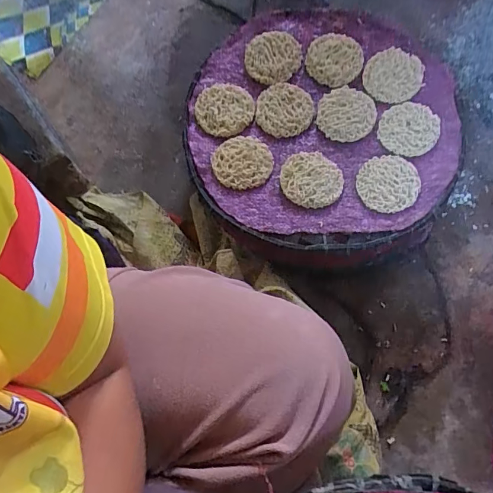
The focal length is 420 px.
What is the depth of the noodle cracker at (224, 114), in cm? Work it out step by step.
Edges: (194, 110), (255, 110)
Physical size: about 8.2 cm
Size in the image = 255 - 194 = 61 px
Distance from the camera = focal length * physical size / size in the image = 420 * 8.2 / 61 = 56.5 cm
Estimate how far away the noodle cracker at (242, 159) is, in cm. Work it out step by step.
Edges: (210, 163), (274, 163)
Physical size: about 8.2 cm
Size in the image = 274 - 210 = 64 px
Distance from the camera = focal length * physical size / size in the image = 420 * 8.2 / 64 = 53.8 cm
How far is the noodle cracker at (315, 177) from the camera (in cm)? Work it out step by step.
Edges: (279, 180), (344, 180)
Physical size: about 8.2 cm
Size in the image = 344 - 279 = 65 px
Distance from the camera = focal length * physical size / size in the image = 420 * 8.2 / 65 = 53.0 cm
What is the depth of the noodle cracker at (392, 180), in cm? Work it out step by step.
Edges: (355, 184), (421, 184)
Physical size: about 8.2 cm
Size in the image = 421 - 355 = 66 px
Distance from the camera = focal length * physical size / size in the image = 420 * 8.2 / 66 = 52.2 cm
